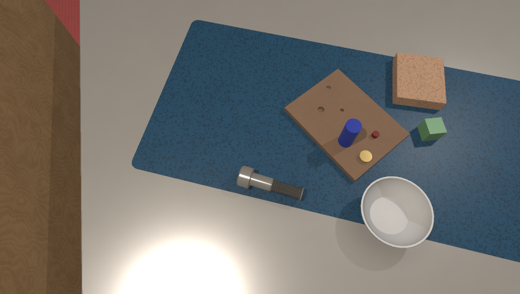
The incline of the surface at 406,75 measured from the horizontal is 0°.
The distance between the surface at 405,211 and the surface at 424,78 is 9.0 in.
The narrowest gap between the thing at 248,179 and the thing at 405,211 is 3.2 in.
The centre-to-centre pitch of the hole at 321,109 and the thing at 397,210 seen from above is 7.6 in.
